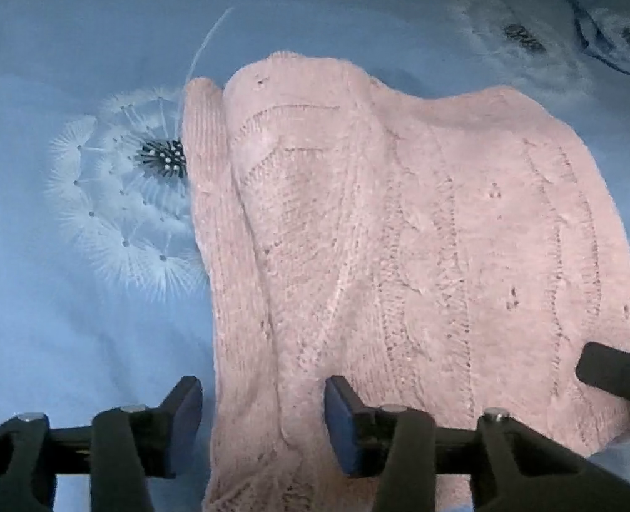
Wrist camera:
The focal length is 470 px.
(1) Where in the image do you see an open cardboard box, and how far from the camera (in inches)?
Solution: I can't find the open cardboard box in this picture.
(2) Find a pink knitted sweater. Give the pixel, then the depth in inches.
Solution: x=420, y=237, 7.3 in
